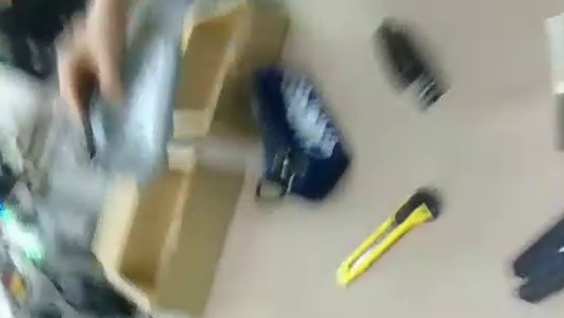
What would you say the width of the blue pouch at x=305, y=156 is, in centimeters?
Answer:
Something like 9.6 centimeters.
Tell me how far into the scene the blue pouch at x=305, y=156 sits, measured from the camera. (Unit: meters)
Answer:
It's 0.573 meters away.
